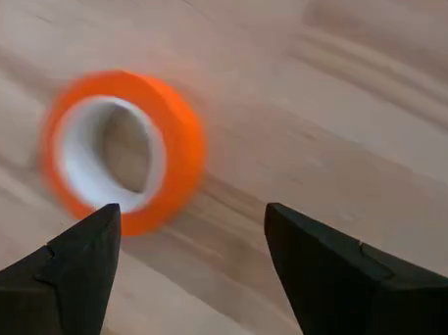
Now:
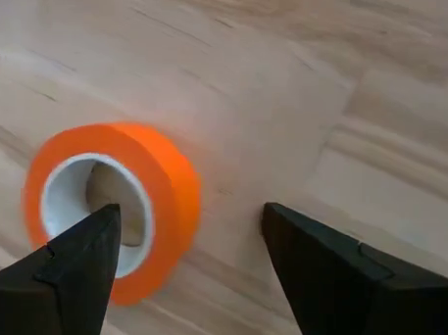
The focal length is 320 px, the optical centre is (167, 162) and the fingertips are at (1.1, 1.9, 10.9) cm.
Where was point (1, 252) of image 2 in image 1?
[7, 174]
